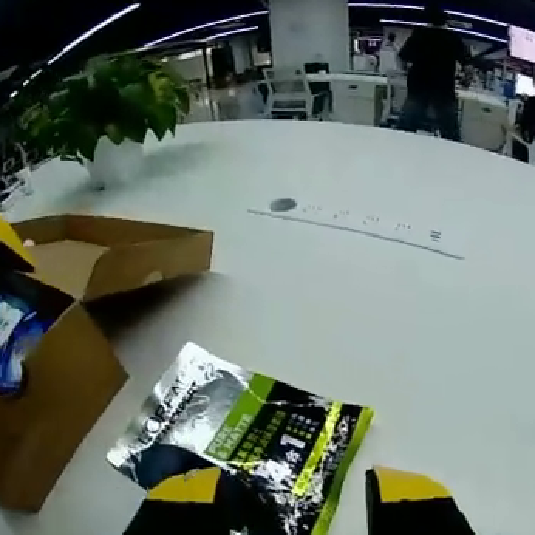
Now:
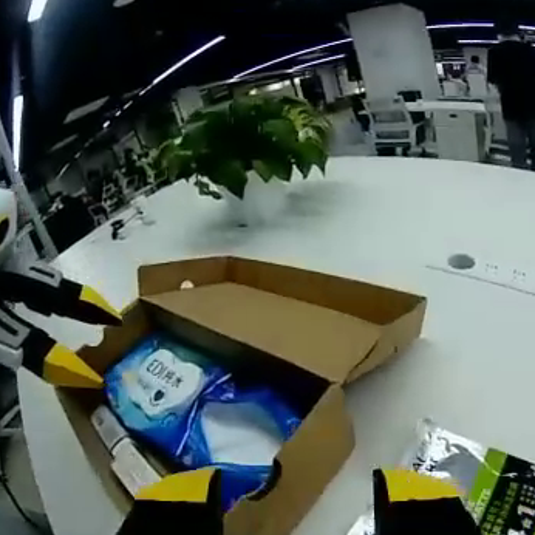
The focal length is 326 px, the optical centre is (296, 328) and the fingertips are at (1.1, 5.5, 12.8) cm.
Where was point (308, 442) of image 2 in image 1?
[57, 355]
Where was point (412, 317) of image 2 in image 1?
[175, 245]
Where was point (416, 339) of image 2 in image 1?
[204, 272]
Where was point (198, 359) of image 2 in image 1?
[21, 304]
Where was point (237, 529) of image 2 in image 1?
out of view
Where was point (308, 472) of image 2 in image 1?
[70, 387]
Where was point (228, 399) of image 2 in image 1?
[29, 334]
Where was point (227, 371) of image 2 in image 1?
[33, 310]
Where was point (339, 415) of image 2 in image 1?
[89, 332]
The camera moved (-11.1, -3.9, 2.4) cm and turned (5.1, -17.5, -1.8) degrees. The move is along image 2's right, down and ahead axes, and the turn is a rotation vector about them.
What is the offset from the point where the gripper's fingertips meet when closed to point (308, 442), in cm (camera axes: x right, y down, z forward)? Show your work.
Same point in image 1: (57, 355)
Lens distortion: too large to triangulate
Depth by eye ~ 18.9 cm
Right of the camera ~ 0.7 cm
Down from the camera ~ 6.9 cm
From the fingertips = (right, down, depth) - fingertips = (0.7, 6.9, 18.9) - (1.1, 5.5, 12.8) = (-0.4, 1.4, 6.1) cm
Between the fingers? no
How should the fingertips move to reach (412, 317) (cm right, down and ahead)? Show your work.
Same point in image 1: (175, 245)
Lens distortion: too large to triangulate
Depth by eye ~ 26.0 cm
Right of the camera ~ 9.7 cm
Down from the camera ~ -0.9 cm
From the fingertips = (right, down, depth) - fingertips = (9.7, -0.9, 26.0) - (1.1, 5.5, 12.8) = (8.6, -6.4, 13.2) cm
Between the fingers? no
